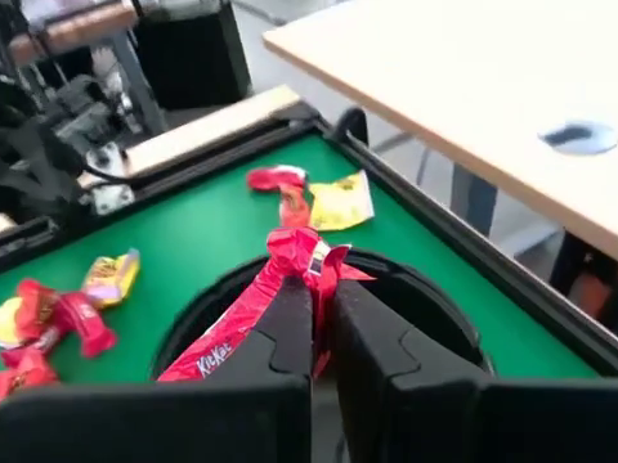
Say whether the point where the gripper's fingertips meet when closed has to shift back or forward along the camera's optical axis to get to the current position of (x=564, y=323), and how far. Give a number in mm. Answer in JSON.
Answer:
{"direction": "forward", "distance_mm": 226}

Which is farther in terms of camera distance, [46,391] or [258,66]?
[258,66]

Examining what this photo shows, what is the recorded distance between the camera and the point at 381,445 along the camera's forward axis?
0.06m

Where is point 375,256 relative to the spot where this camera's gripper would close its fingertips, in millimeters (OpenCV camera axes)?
(38, -3, 149)

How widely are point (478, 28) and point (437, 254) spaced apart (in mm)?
473

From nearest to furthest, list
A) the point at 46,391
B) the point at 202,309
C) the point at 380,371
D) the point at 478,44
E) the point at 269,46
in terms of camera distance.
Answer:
the point at 46,391, the point at 380,371, the point at 202,309, the point at 478,44, the point at 269,46

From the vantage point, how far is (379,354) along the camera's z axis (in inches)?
2.65

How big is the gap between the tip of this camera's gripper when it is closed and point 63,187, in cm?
26.5

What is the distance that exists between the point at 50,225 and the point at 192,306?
39.0 cm

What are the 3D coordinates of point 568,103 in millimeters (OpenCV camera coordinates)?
(303, -151, 512)

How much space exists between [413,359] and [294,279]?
4.2 cm

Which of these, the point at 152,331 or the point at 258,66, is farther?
the point at 258,66

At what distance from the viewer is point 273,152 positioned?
23.16 inches

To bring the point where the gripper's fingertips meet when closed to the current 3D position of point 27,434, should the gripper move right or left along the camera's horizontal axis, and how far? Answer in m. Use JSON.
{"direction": "left", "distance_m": 0.025}

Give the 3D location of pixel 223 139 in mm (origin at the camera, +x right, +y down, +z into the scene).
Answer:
(-127, -136, 608)

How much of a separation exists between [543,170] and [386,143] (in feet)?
0.63

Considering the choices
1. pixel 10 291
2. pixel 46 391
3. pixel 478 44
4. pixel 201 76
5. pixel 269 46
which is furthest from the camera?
pixel 201 76

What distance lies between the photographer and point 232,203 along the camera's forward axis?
1.716 ft

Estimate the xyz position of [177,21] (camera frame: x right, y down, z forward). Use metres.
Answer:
(-0.681, -1.086, 2.086)

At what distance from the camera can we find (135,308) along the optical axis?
1.398 feet

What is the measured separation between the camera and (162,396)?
0.03m

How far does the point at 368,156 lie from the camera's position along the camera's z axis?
522mm

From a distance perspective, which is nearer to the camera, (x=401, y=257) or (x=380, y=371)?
(x=380, y=371)

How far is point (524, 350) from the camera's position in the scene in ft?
1.10

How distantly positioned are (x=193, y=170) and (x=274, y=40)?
1.329 feet

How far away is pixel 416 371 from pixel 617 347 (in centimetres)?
32.8

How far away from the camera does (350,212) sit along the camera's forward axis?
0.46 m
